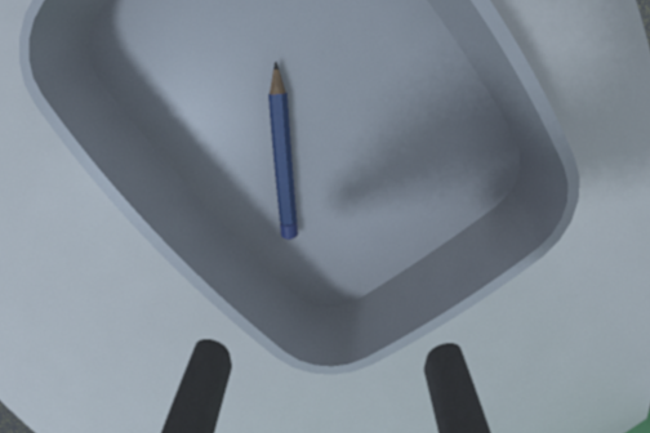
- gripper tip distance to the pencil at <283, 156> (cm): 10.3
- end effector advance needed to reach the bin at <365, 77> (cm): 10.0
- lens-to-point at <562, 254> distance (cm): 22.4
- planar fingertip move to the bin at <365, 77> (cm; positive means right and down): (+1.7, -8.2)
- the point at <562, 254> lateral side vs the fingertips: right
